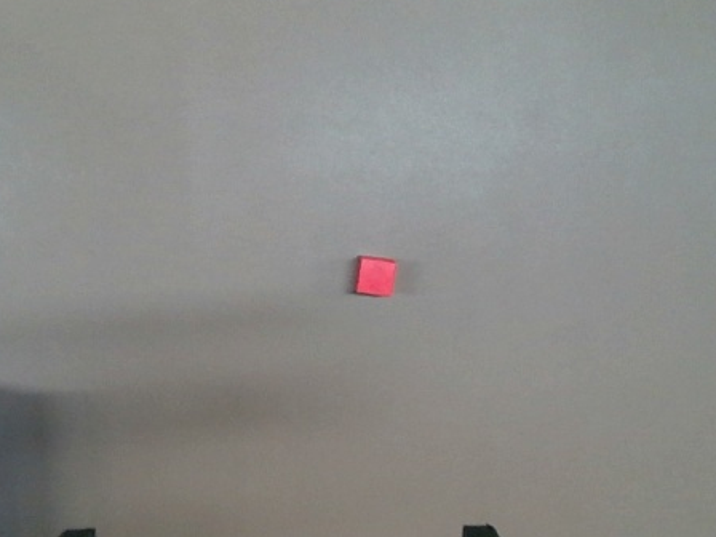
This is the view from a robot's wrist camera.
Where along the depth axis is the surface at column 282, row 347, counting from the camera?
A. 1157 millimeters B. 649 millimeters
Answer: B
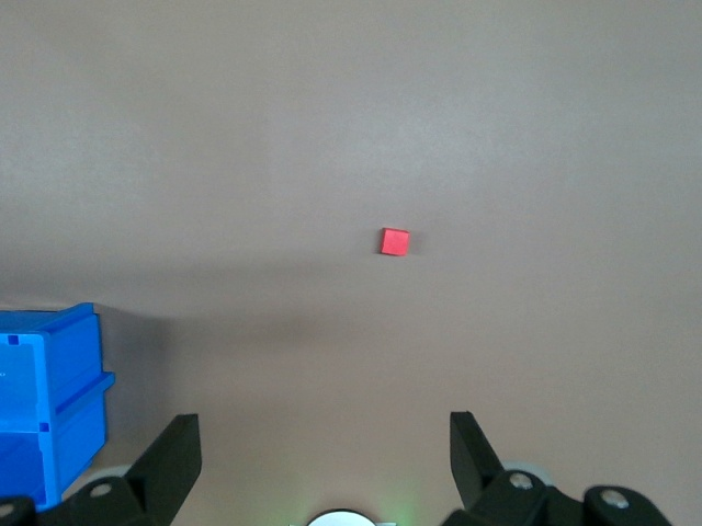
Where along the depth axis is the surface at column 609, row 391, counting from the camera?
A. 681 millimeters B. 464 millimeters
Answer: A
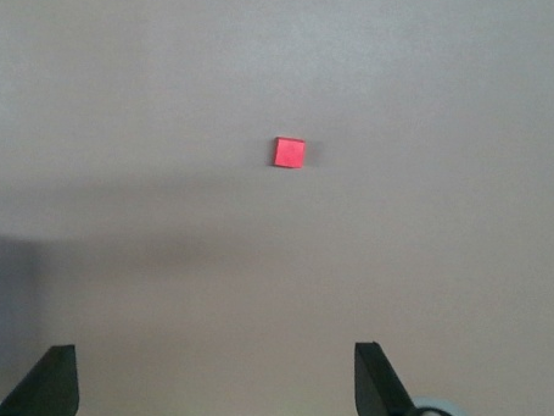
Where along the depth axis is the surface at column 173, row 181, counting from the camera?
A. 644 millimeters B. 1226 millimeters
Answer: A
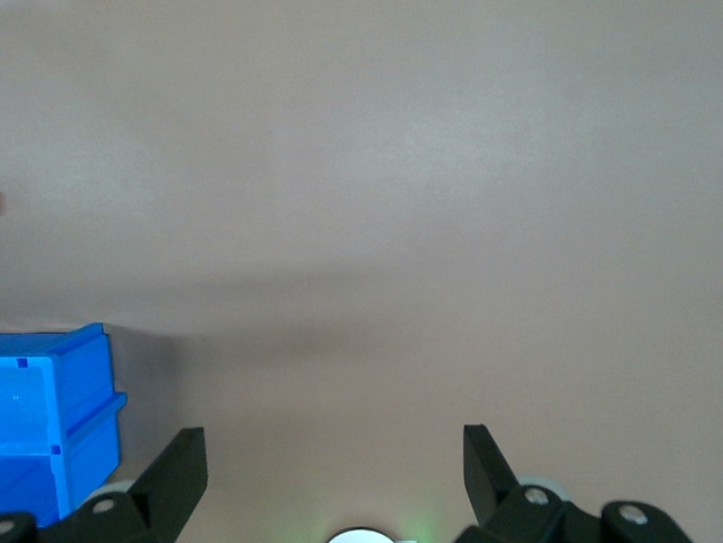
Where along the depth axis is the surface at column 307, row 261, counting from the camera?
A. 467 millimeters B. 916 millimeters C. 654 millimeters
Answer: C
